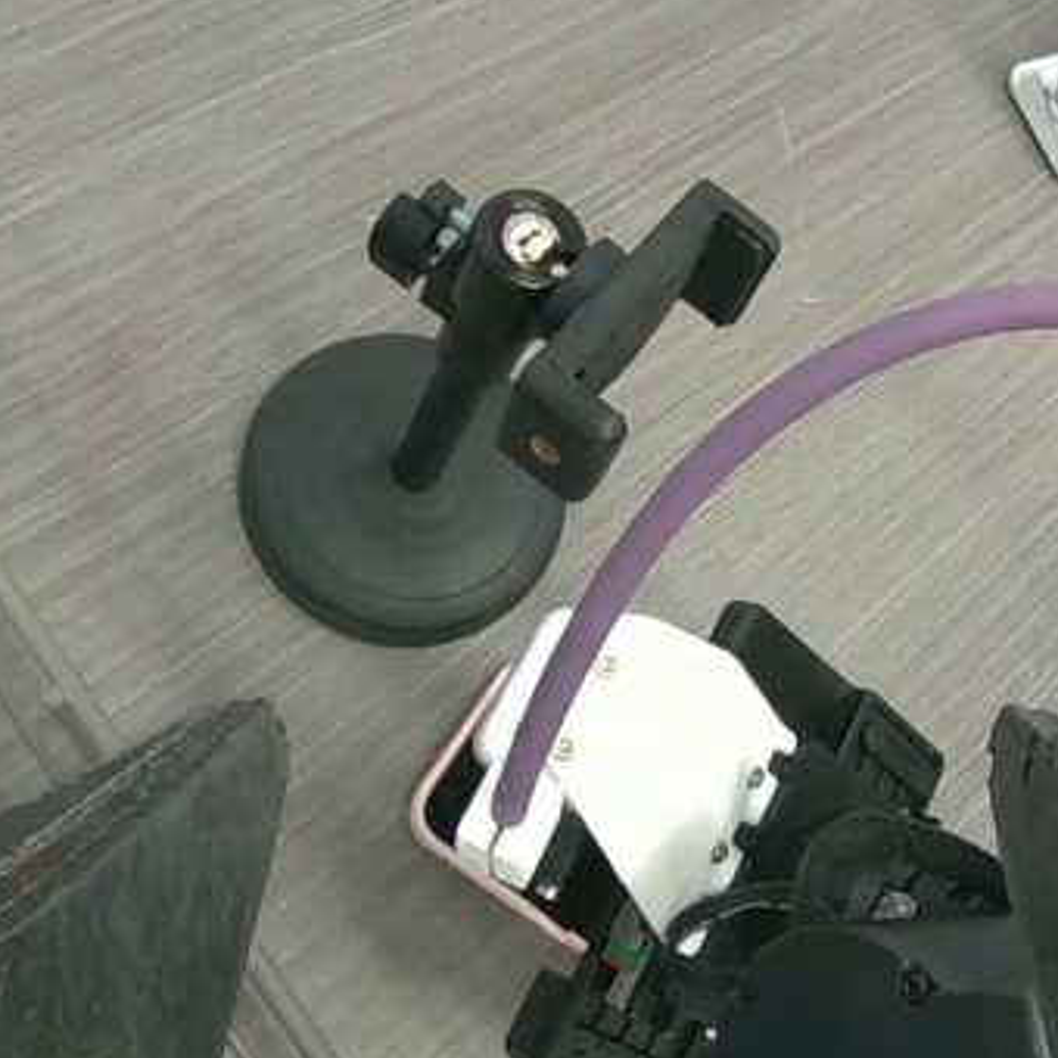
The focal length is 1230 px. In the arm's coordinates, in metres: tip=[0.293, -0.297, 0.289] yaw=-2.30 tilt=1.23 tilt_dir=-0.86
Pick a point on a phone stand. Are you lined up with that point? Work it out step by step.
Phone stand: at (406, 477)
Spot straight below the gripper: (364, 897)
Error right in the picture: about 0.000 m
Error up in the picture: about 0.131 m
Picture right, in the arm's axes = (cos(yaw), sin(yaw)) = (cos(-2.30), sin(-2.30)) = (-0.666, -0.746)
Picture up, in the arm's axes = (-sin(yaw), cos(yaw)) = (0.746, -0.666)
Move = error right * picture right + error up * picture up = 0.000 * (-0.666, -0.746) + 0.131 * (0.746, -0.666) = (0.098, -0.087) m
Target = tip + move = (0.293, -0.297) + (0.098, -0.087) = (0.391, -0.384) m
Length of the move = sqrt(0.098^2 + (-0.087)^2) = 0.131 m
Lined up (within 0.02 m)? 0.131 >= 0.02, so no
